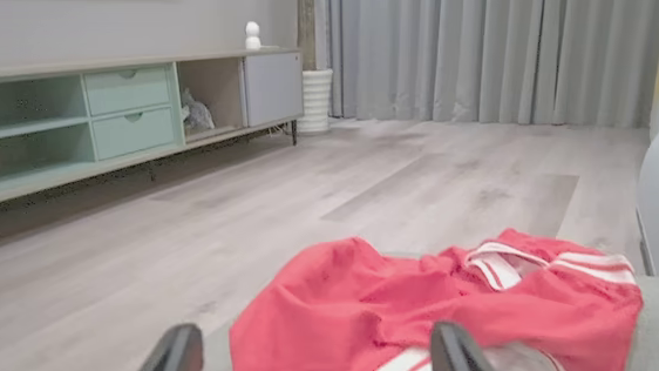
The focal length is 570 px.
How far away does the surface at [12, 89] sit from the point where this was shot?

2.00 metres

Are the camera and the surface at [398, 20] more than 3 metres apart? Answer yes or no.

yes

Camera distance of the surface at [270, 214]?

1.94 metres

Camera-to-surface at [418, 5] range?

3.78 metres

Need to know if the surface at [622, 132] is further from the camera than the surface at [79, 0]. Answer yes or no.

yes

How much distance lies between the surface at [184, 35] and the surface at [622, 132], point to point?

2.32 metres

